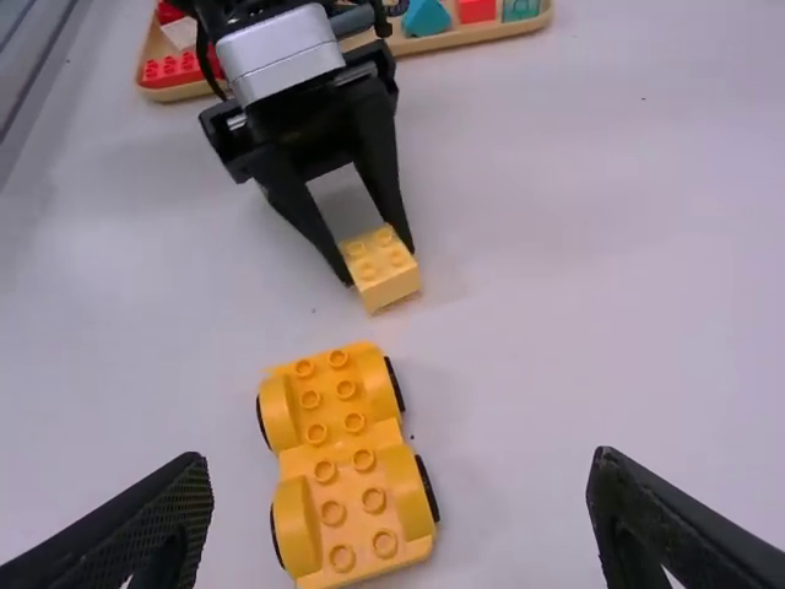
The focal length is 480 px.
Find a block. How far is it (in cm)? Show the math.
Location: (383, 269)
Edge pixels: (368, 233), (397, 300)
Size in pixels = √((397 - 368)² + (300 - 233)²) = 73 px
True size ≈ 3.8 cm
Distance = focal length · true size / size in pixels = 480 · 3.8 / 73 = 25.0 cm
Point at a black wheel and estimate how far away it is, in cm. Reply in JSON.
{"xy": [421, 465], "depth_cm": 18.9}
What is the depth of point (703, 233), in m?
0.271
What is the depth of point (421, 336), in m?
0.248
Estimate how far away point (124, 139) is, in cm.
38.8
